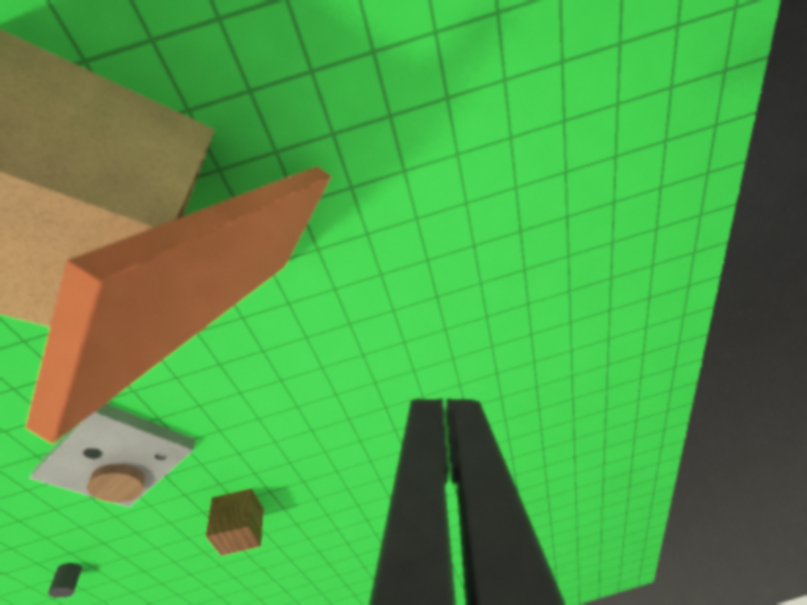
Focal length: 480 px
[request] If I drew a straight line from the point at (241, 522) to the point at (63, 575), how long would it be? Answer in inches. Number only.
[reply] 7.0
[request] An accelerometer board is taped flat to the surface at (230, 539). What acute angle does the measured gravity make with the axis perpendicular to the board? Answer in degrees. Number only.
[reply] 1
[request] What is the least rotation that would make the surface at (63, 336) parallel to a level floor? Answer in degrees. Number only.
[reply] 26
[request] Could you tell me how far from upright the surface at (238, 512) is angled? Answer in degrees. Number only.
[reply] 0
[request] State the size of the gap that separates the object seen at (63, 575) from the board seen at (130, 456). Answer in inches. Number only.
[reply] 4.5
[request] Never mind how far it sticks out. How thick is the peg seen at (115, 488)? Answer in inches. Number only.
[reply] 1.4
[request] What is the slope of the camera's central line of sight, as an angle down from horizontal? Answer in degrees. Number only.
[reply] 52
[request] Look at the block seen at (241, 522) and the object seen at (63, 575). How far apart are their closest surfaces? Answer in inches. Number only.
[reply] 5.5
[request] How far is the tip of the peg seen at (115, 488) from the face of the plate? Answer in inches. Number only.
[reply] 0.3
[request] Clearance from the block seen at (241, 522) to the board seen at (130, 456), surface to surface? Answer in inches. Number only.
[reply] 2.0
